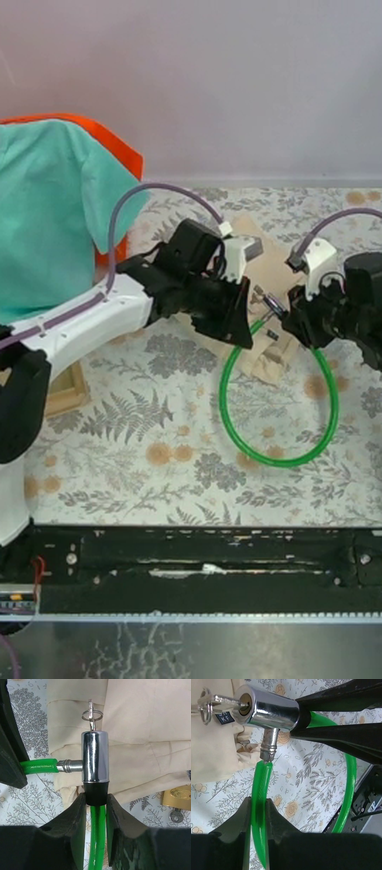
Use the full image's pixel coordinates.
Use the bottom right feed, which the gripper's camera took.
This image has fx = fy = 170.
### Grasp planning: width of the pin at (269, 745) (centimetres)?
Maybe 1.1 cm.

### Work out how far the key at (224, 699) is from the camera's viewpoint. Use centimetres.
8.7 cm or so.

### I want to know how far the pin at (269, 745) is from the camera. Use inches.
I'd estimate 4.5 in.

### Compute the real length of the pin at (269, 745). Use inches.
0.9 in or so.

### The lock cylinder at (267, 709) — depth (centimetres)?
About 9.7 cm from the camera.

